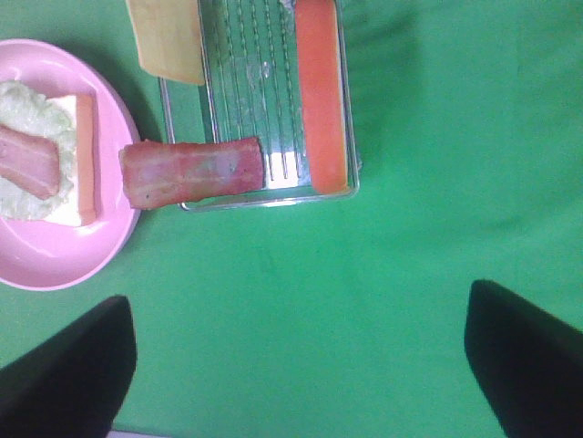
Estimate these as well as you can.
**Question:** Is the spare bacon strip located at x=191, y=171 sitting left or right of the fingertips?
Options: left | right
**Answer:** left

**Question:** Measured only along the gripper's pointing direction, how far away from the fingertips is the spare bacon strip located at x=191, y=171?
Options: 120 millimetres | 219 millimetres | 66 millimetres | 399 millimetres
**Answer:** 219 millimetres

